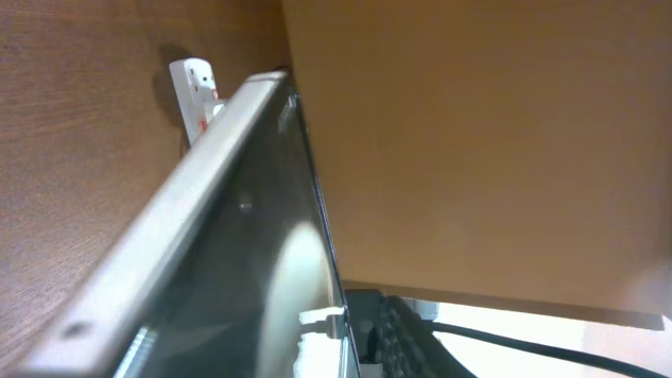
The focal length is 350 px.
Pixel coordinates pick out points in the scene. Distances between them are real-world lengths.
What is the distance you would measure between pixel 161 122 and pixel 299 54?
0.46m

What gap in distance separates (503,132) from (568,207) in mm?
207

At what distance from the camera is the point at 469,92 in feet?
2.32

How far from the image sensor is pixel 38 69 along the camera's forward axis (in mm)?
305

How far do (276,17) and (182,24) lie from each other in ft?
1.05

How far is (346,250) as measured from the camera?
37.38 inches

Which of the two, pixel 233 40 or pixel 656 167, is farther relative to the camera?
pixel 656 167

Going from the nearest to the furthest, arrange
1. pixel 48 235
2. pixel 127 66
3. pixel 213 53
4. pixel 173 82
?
pixel 48 235, pixel 127 66, pixel 173 82, pixel 213 53

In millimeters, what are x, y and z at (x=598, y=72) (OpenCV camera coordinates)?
(476, -211, 618)

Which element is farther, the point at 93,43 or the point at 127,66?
the point at 127,66

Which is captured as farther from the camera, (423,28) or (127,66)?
(423,28)

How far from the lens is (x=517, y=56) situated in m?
0.66

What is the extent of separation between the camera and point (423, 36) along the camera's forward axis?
0.71 meters

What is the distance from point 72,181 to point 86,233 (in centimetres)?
5.3

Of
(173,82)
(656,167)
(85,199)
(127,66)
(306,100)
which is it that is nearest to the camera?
(85,199)

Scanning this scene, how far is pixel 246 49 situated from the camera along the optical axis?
631 mm

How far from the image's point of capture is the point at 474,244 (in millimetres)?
810

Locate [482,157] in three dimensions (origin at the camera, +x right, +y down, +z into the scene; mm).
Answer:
(314, -67, 737)

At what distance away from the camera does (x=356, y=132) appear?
82.4 cm

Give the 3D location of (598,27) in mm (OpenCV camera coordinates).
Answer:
(461, -285, 599)

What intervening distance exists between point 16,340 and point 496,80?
0.78 m

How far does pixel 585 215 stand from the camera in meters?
0.70

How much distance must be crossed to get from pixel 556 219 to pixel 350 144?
0.48 meters
